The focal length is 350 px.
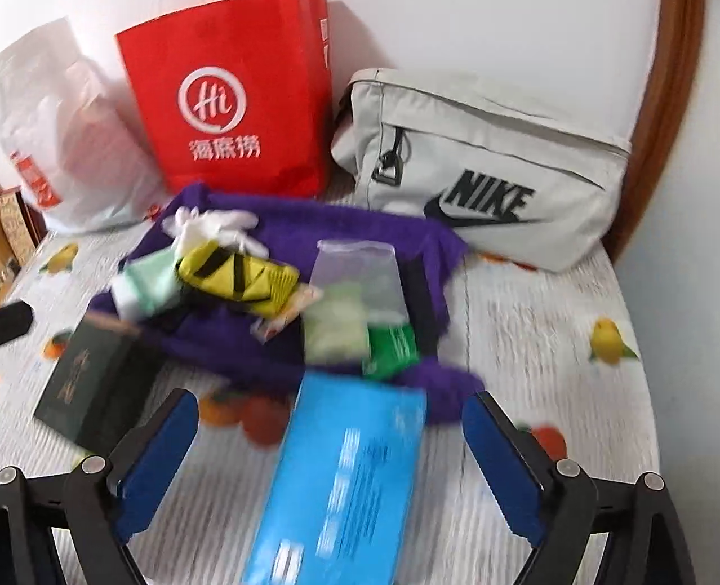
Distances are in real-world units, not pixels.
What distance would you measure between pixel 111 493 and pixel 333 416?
6.62 inches

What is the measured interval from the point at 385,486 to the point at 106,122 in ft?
1.719

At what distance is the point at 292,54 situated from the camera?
0.288 metres

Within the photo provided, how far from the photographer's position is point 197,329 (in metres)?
0.315

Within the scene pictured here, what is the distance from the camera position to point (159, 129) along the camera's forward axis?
0.355 metres

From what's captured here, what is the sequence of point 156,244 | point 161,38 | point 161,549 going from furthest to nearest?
point 156,244 → point 161,38 → point 161,549

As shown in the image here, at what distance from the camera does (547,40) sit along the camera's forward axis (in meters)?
0.326

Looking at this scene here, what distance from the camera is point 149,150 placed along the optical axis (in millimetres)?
419

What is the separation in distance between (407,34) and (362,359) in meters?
0.399

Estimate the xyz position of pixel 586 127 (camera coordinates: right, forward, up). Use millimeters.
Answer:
(256, 294, 183)

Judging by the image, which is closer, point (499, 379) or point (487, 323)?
point (499, 379)

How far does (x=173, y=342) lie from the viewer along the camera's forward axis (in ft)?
0.883

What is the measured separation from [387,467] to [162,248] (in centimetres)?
35.4

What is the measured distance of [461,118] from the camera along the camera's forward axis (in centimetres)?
31.3

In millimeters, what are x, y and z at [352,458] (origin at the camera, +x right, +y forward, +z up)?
(-3, 196, -102)

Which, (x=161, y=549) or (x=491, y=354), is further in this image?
(x=491, y=354)

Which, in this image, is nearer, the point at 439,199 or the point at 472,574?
the point at 472,574

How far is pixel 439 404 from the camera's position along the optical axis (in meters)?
0.256

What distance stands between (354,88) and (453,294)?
0.813 feet

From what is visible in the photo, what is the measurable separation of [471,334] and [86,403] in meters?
0.349

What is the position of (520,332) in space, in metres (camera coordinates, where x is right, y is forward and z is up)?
(0.165, 0.328, -0.040)

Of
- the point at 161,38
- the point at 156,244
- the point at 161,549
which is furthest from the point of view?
the point at 156,244

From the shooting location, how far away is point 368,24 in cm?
34.8
